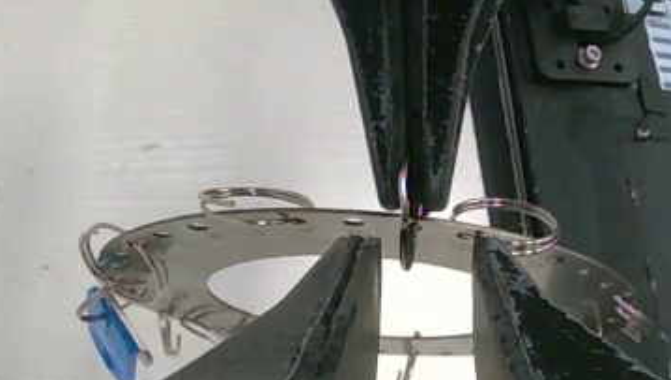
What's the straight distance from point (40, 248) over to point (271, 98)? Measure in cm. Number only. 13.0
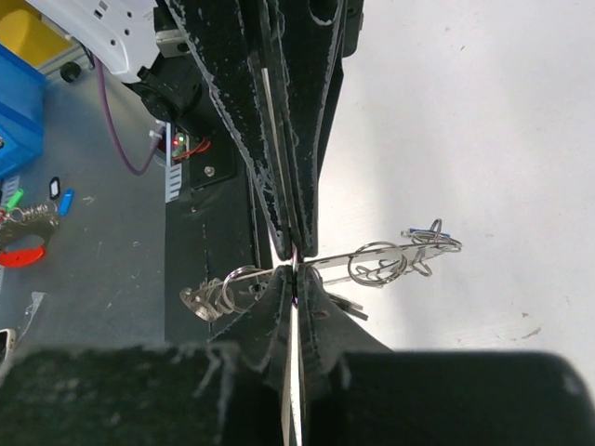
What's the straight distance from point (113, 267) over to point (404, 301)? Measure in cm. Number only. 40.6
